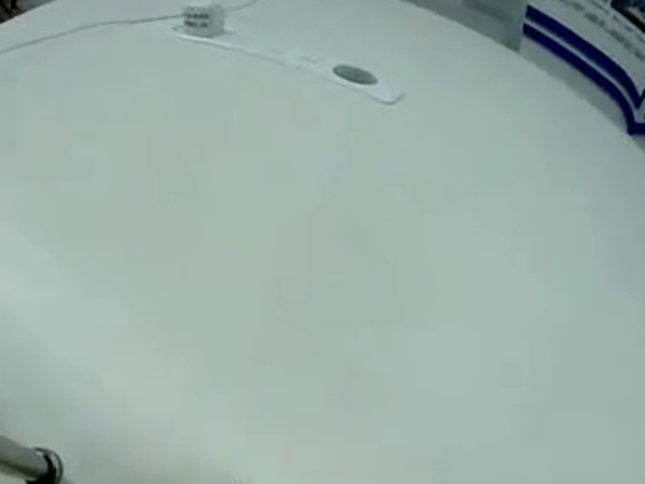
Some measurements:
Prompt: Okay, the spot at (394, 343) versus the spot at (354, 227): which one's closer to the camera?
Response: The spot at (394, 343).

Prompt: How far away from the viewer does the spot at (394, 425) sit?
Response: 135 millimetres.

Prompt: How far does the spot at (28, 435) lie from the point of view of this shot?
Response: 97 millimetres.

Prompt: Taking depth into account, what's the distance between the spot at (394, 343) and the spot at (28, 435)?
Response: 155 millimetres.

